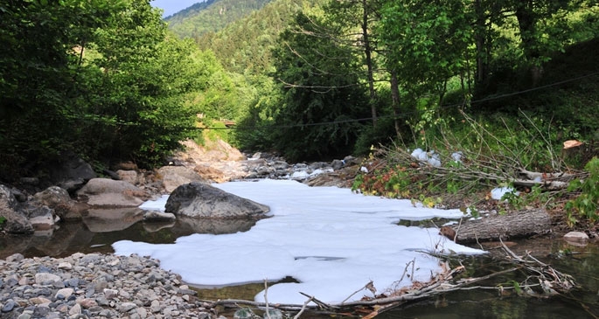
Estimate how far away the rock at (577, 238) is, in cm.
507.4
